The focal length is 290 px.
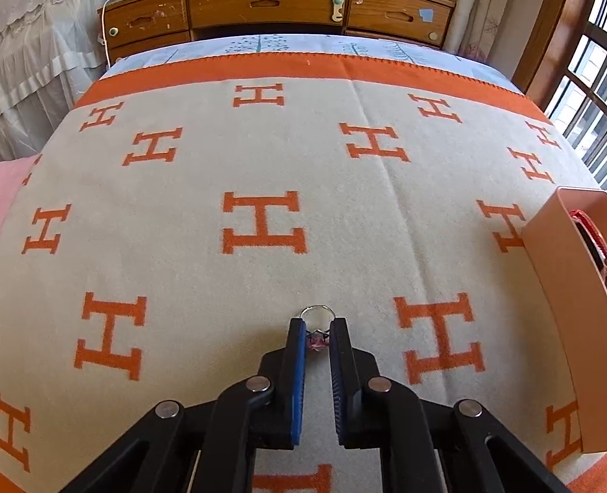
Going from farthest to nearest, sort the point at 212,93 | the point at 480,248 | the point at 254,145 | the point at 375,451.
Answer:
the point at 212,93, the point at 254,145, the point at 480,248, the point at 375,451

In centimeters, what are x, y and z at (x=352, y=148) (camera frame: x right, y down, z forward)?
(3.5, -7.2, 20.4)

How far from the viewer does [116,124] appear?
0.22 metres

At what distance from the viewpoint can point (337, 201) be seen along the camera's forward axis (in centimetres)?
17.5

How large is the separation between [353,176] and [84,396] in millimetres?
209

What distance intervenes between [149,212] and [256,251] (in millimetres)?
78

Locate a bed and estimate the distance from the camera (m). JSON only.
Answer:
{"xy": [265, 216], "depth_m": 0.167}

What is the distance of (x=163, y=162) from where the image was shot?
0.19 meters

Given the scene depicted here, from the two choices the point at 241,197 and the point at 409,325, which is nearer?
the point at 409,325

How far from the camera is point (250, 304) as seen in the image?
139 millimetres

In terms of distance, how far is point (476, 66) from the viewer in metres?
0.36

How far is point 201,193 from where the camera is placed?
0.18 meters

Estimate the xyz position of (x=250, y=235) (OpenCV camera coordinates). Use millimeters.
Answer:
(-29, -6, 160)

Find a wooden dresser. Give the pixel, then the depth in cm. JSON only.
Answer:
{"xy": [276, 8], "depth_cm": 67.4}

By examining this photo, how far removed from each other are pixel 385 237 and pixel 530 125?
30.6cm

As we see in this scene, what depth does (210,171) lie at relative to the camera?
18.7cm

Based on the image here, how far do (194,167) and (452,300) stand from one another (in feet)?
0.60

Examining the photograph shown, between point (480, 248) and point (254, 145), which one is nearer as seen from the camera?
point (480, 248)

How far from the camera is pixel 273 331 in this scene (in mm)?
132

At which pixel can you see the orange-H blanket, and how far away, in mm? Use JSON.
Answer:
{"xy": [218, 160], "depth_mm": 193}
